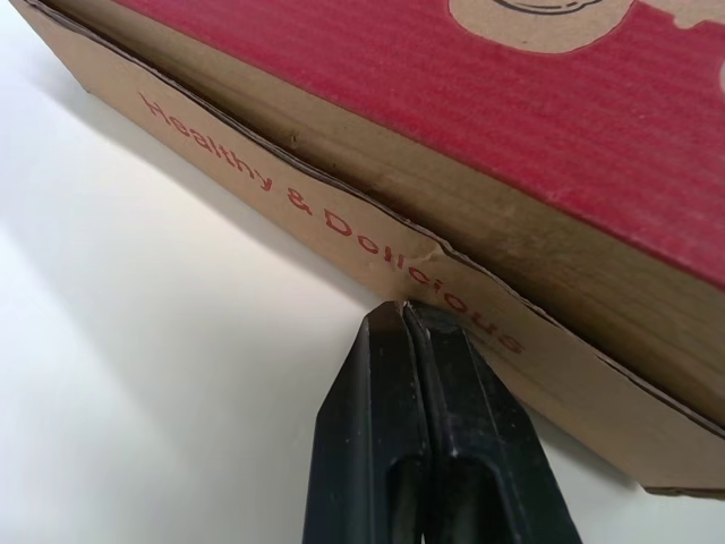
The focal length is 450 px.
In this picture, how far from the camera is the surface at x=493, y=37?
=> 0.070m.
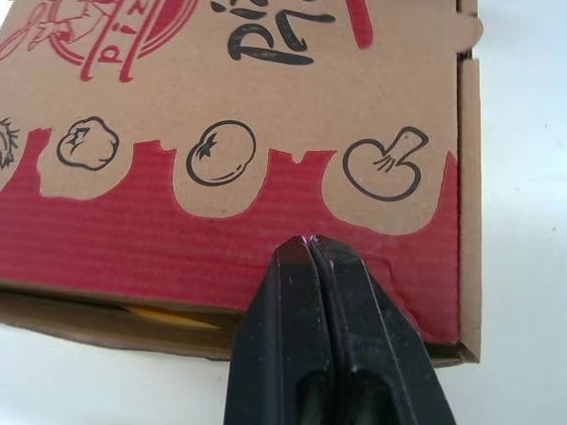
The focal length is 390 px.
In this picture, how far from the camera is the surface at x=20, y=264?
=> 0.115m.
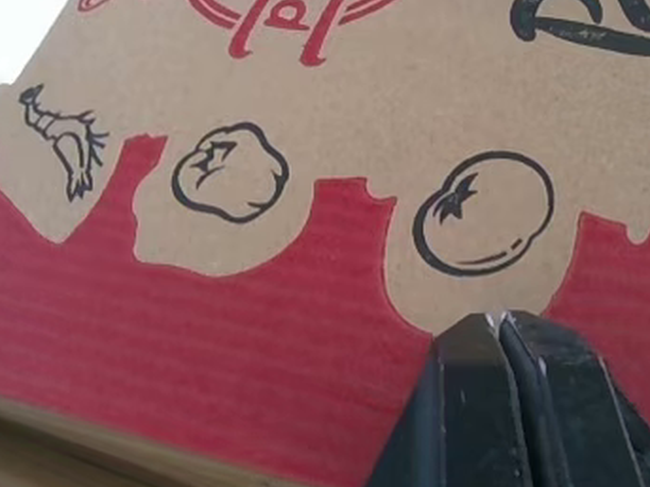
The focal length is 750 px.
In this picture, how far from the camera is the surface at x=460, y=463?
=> 0.063m.
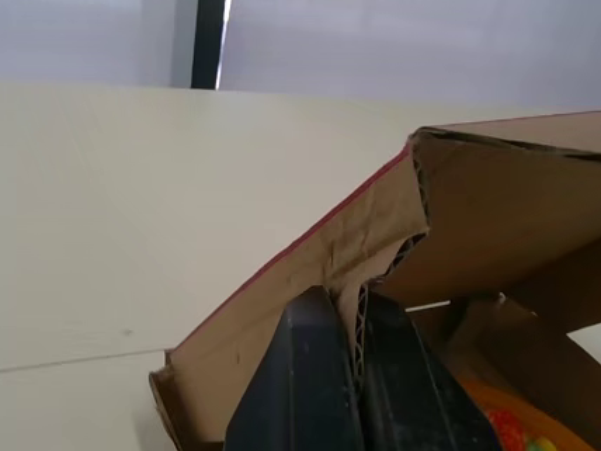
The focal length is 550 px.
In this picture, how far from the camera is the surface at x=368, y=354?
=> 0.070m.
